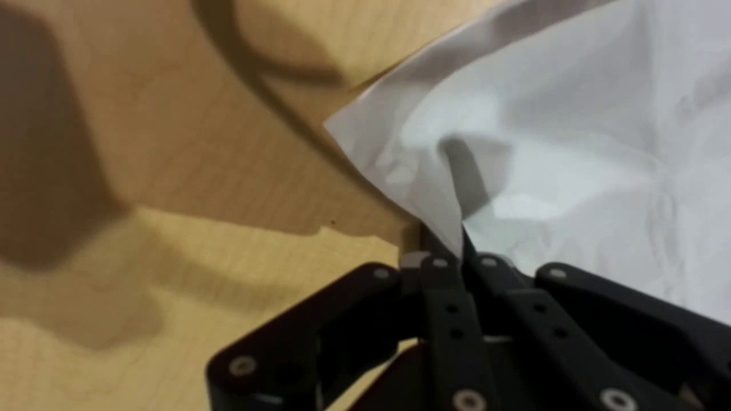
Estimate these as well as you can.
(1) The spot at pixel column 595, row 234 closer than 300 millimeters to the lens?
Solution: yes
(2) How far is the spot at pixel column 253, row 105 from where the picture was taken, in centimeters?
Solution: 14.0 centimeters.
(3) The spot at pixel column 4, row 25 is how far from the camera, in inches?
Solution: Roughly 4.8 inches from the viewpoint.
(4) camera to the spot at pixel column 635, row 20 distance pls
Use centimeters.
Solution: About 14.4 centimeters from the camera.
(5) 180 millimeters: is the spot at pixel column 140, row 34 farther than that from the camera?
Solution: no
